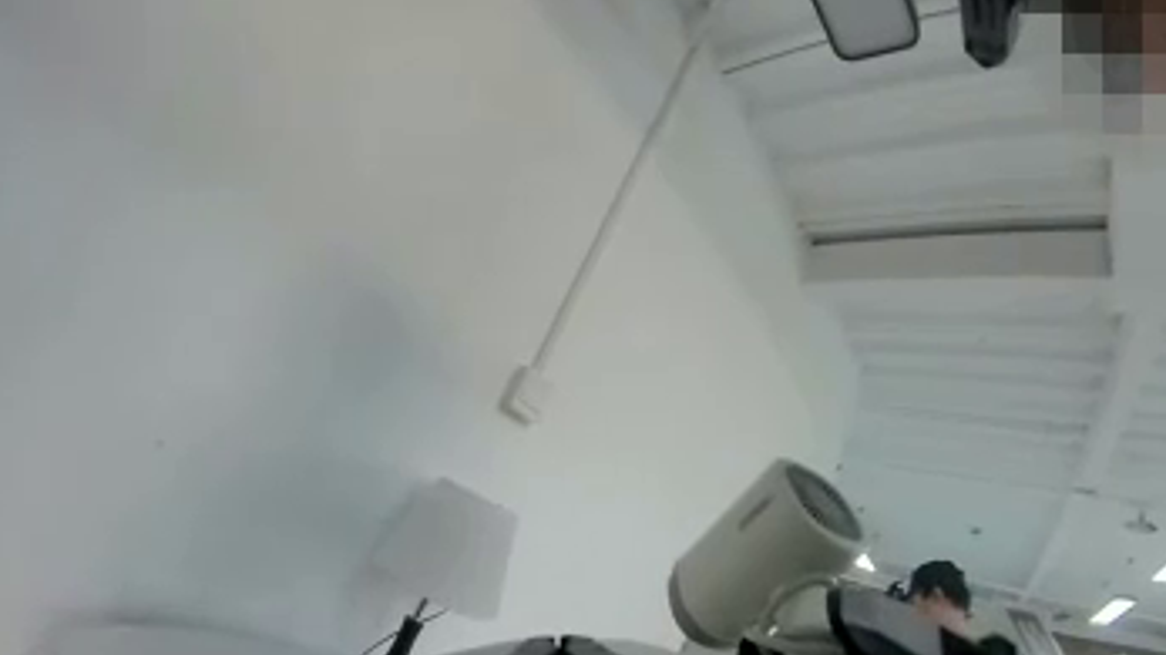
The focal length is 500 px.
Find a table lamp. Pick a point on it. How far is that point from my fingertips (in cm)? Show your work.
Where the fingertips would meet: pixel (594, 625), depth ≈ 11.0 cm
Table lamp: pixel (445, 549), depth ≈ 73.2 cm
Forward = object depth − fingertip depth = 73.2 − 11.0 = 62.2 cm
Right of the fingertips ≈ -18.0 cm
Down from the fingertips ≈ 18.2 cm
Straight-line distance = √(forward² + right² + down²) = √(62.2² + (-18.0)² + 18.2²) = 67.3 cm
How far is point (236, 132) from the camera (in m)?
0.642
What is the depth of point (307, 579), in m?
0.759
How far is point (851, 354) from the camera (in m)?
2.401
